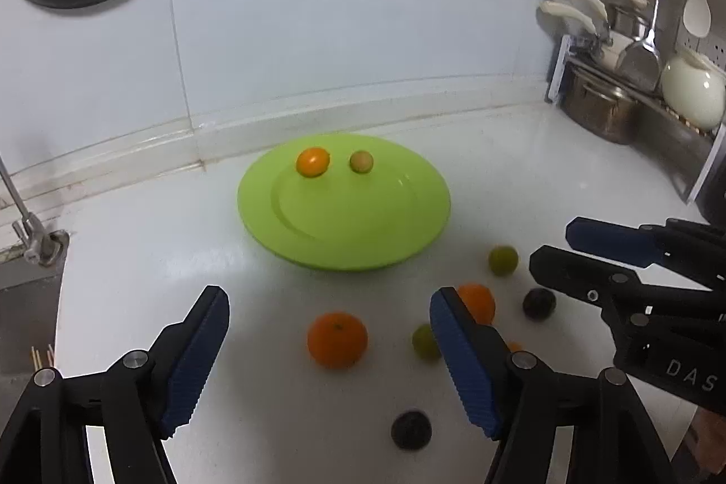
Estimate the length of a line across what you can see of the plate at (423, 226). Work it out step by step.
Real size ≈ 21.7 cm
Opposite edges: (237, 191), (450, 213)
Apparent size = √((450 - 237)² + (213 - 191)²) = 214 px
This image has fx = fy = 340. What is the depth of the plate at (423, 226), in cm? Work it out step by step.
Distance from the camera = focal length · real size / apparent size = 340 · 21.7 / 214 = 34.5 cm
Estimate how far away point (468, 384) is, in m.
0.073
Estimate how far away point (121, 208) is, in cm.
35.8
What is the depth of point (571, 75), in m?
0.550
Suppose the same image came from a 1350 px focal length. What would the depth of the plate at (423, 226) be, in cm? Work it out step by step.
Distance from the camera = focal length · real size / apparent size = 1350 · 21.7 / 214 = 136.9 cm
